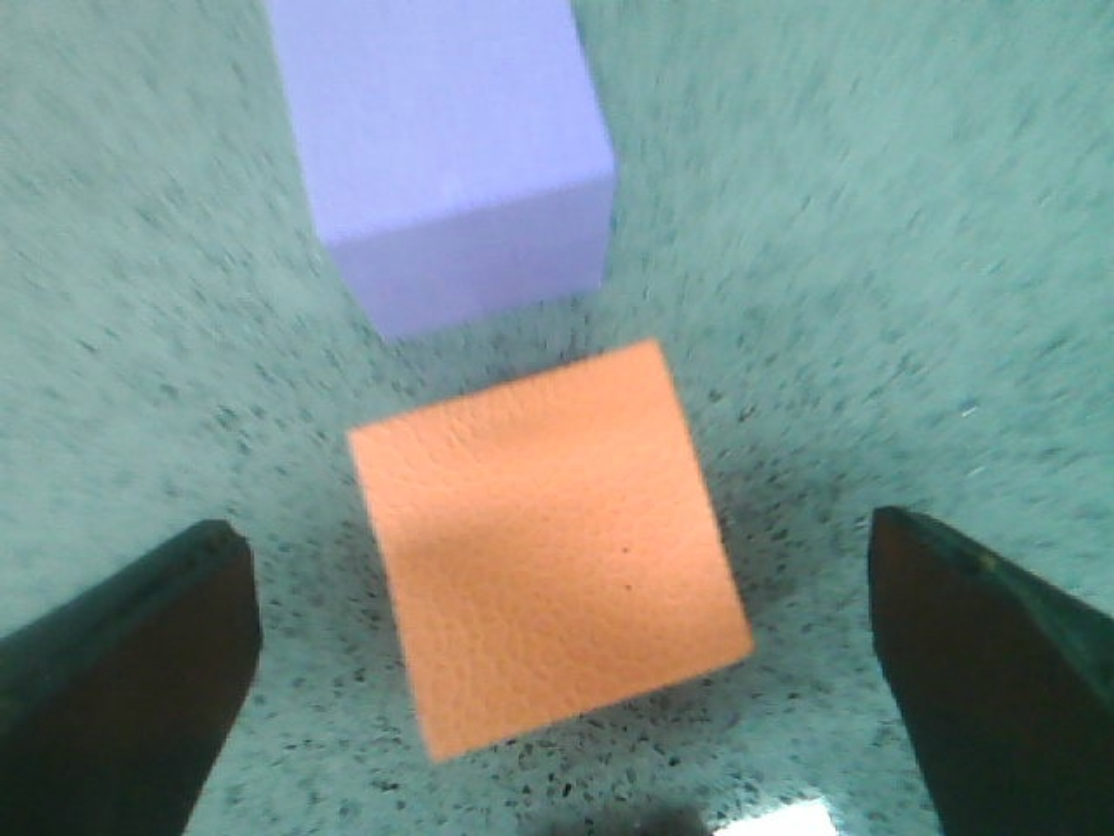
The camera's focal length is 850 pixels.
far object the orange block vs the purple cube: The purple cube.
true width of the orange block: 6.0 cm.
